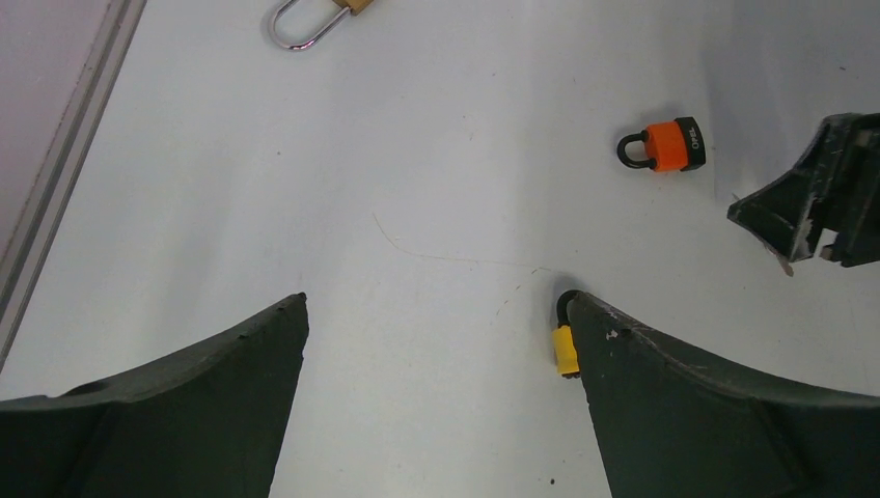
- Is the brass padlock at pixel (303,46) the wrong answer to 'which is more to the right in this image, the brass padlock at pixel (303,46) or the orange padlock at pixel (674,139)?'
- Yes
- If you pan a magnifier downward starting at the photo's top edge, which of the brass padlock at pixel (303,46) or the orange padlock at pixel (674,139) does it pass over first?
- The brass padlock
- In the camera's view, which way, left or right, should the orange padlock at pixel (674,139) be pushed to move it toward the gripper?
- Left
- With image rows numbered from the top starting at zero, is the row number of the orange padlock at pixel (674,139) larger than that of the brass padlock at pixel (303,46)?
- Yes
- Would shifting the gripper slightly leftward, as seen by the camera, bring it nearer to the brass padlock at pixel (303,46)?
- Yes
